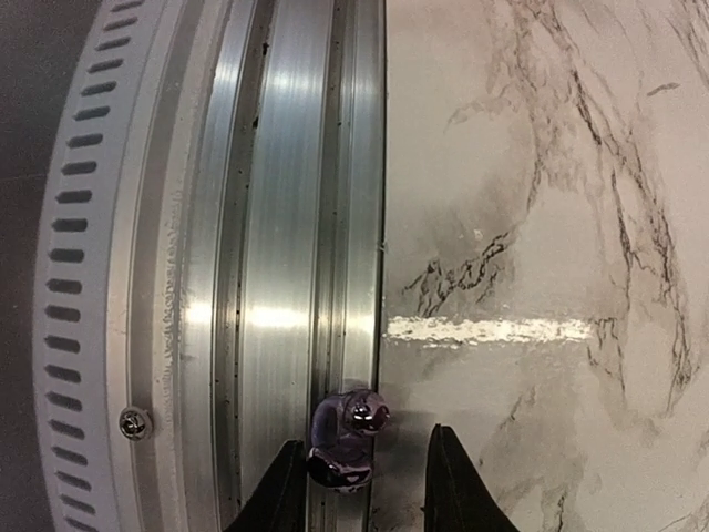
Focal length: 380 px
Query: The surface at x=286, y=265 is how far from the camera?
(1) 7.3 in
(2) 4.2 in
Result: 2
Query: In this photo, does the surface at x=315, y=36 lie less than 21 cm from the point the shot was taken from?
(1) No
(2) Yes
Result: 2
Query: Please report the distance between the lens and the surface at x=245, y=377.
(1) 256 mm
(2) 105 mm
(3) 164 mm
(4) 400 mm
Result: 2
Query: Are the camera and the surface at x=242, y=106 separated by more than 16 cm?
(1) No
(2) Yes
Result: 1
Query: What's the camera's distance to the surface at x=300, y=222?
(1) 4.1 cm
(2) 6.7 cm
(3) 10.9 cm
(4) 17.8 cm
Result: 3
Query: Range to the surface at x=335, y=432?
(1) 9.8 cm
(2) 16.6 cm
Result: 1
